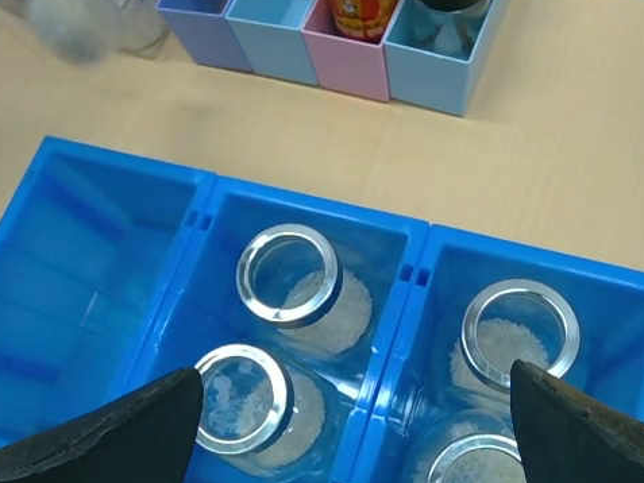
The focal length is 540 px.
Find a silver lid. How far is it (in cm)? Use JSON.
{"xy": [296, 236], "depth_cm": 34.6}
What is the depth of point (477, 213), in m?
0.450
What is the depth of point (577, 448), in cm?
9.6
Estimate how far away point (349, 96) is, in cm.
50.5
